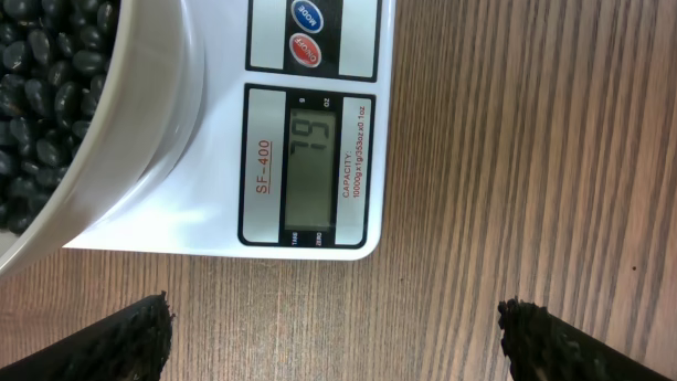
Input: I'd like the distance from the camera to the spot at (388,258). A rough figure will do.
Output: The depth is 0.18 m.
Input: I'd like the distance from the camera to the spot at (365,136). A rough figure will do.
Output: The depth is 0.16 m.
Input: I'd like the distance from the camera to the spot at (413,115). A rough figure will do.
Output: The depth is 0.17 m.
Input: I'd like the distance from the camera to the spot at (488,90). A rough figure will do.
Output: The depth is 0.17 m.
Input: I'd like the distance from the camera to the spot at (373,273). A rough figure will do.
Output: The depth is 0.18 m.
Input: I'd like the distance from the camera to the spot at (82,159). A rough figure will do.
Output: The depth is 0.07 m.
